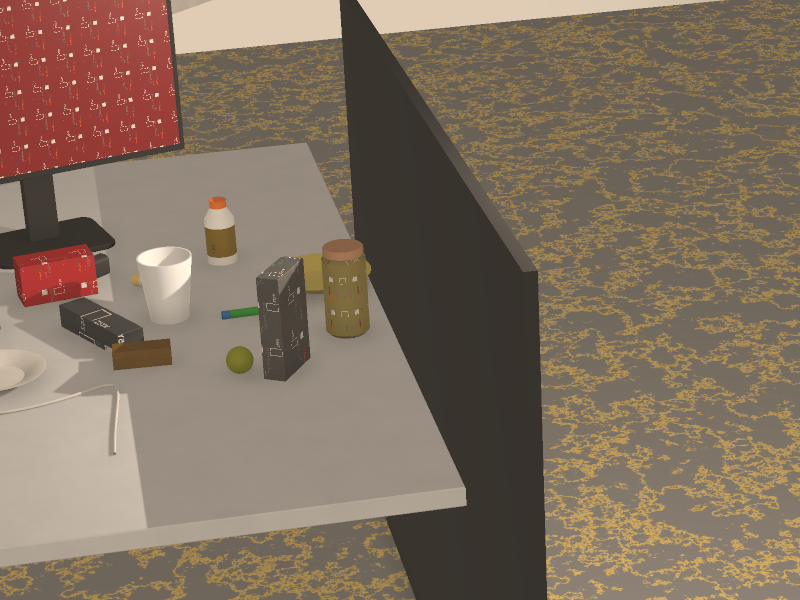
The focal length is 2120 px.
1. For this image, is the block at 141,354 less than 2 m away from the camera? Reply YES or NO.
NO
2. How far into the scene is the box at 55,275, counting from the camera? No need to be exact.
About 3.6 m.
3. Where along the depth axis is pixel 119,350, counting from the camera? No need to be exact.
Estimated at 3.3 m.
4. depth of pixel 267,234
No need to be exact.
That's 3.9 m.
